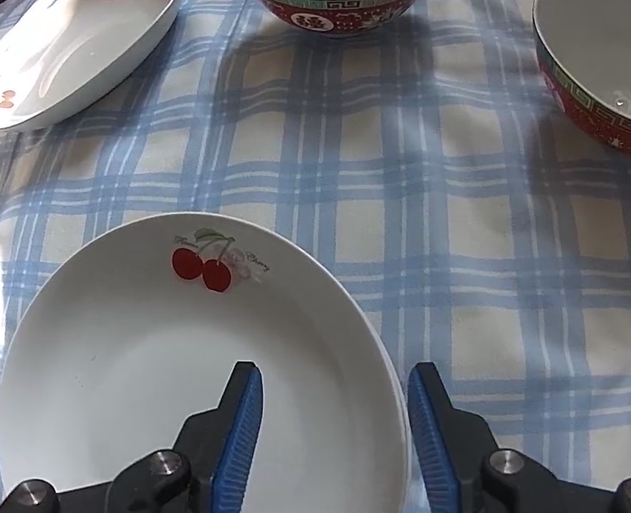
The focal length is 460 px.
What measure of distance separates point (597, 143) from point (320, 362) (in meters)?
0.167

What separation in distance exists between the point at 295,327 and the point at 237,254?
0.122ft

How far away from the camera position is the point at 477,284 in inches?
6.94

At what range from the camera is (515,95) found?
0.209m

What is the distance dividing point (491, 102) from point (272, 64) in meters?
0.122

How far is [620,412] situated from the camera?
14.4 cm

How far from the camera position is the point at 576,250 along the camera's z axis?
17.3cm

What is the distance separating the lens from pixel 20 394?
0.597ft

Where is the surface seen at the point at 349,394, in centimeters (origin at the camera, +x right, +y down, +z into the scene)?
(1.2, 5.0, 16.2)

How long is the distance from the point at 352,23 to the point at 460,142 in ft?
0.275

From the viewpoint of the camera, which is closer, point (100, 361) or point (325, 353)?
point (325, 353)

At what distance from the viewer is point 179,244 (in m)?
0.189

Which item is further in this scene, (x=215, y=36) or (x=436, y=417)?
(x=215, y=36)

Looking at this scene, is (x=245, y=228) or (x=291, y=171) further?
(x=291, y=171)

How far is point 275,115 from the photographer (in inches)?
9.09

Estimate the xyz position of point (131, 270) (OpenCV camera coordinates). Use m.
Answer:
(-0.083, 0.006, 0.196)

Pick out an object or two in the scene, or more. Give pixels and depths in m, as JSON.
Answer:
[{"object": "white cherry-print plate", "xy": [186, 397], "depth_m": 0.187}, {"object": "blue plaid cloth", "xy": [485, 248], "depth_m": 0.182}]

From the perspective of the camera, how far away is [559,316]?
0.164 metres
